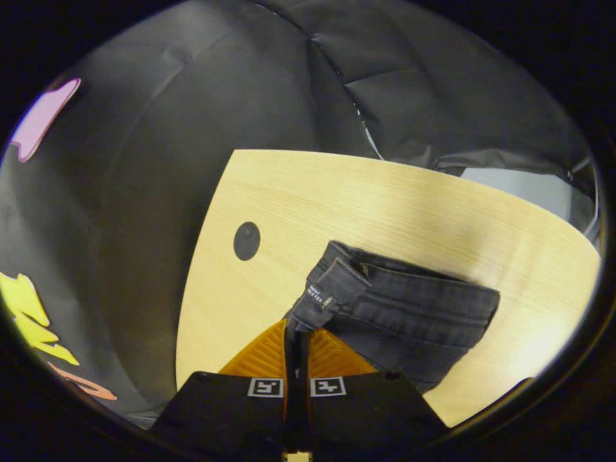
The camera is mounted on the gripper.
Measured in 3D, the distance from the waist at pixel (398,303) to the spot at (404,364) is 61 millimeters.
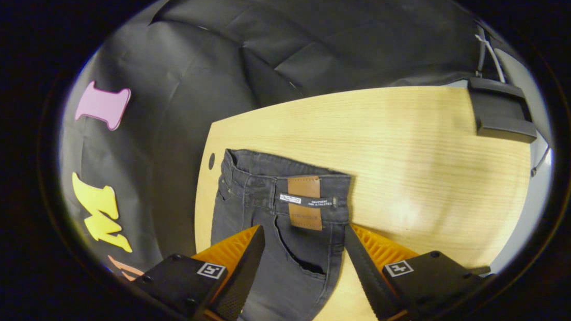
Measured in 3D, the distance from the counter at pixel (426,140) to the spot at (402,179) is 48 millimeters.
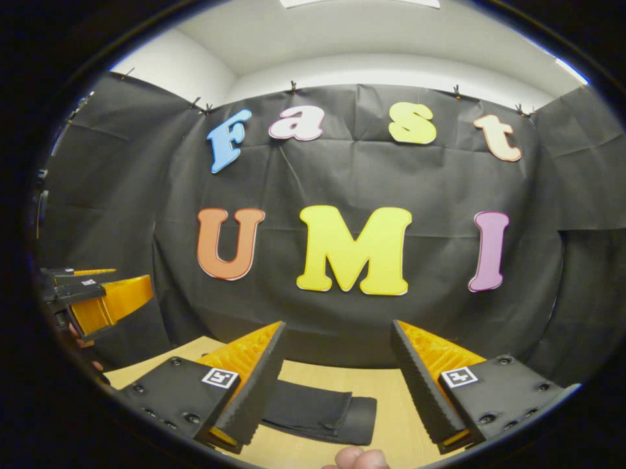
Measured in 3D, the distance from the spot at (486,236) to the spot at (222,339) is 1103 millimeters.
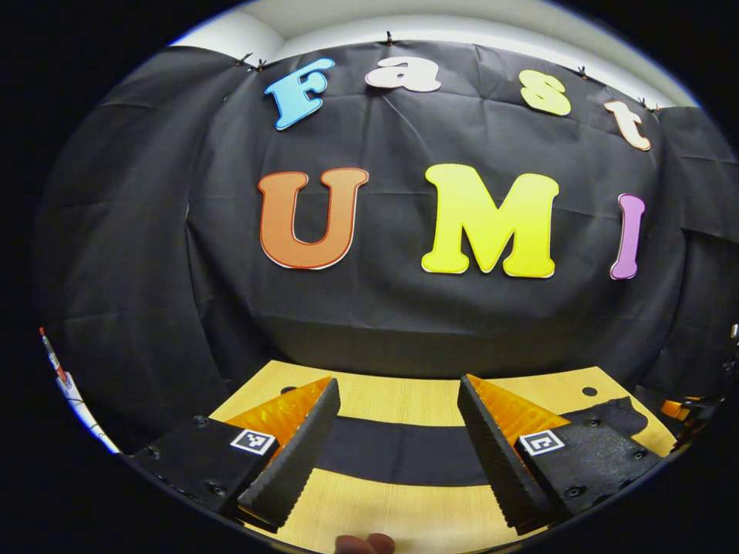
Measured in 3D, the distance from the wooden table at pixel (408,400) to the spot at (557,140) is 893 millimeters.
